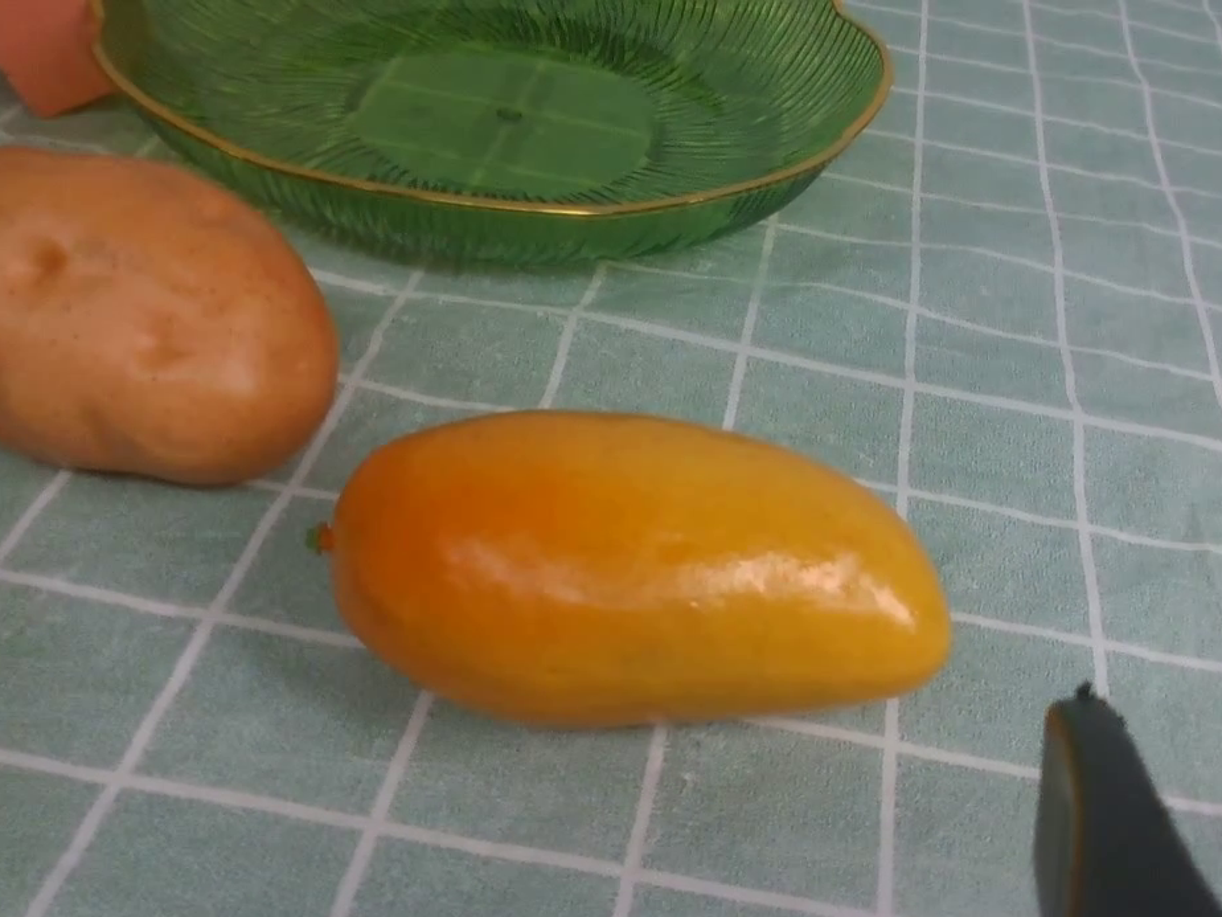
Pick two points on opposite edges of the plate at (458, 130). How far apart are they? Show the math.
True span ≈ 19.6 cm
Opposite edges: (156, 132), (860, 132)
Span in pixels = 860 − 156 = 704 px
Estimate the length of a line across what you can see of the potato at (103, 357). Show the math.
True span ≈ 6.6 cm
Opposite edges: (88, 469), (132, 158)
Span in pixels = √((132 − 88)² + (469 − 158)²) = 314 px
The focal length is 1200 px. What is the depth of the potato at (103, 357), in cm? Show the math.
Distance from the camera = focal length × true span / span in pixels = 1200 × 6.6 / 314 = 25.2 cm
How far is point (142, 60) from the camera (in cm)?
35.3
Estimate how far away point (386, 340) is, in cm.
31.8
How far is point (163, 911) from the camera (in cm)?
20.5
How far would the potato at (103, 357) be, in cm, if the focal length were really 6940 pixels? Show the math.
Distance from the camera = focal length × true span / span in pixels = 6940 × 6.6 / 314 = 145.9 cm
